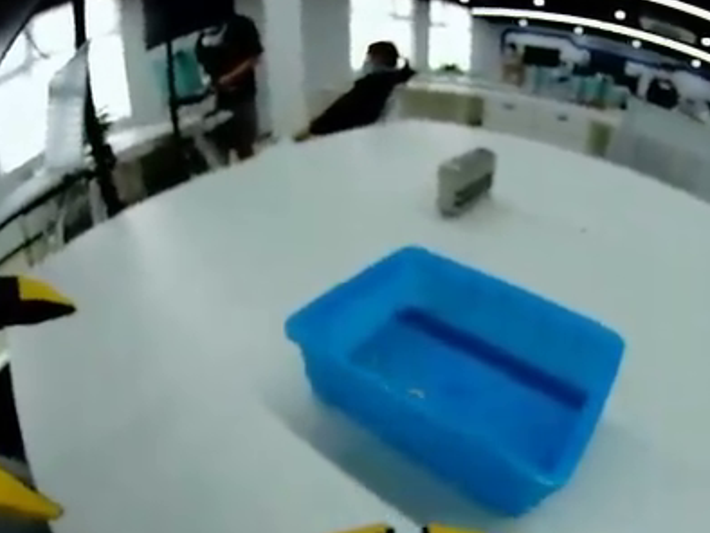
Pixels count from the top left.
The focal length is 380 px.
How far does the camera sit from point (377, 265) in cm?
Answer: 26.3 cm
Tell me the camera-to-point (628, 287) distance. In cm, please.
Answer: 32.2 cm
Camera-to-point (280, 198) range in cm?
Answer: 55.1 cm
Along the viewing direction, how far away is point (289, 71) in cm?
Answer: 312.8 cm
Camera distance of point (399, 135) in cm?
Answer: 89.8 cm
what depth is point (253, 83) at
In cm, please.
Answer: 208.1 cm
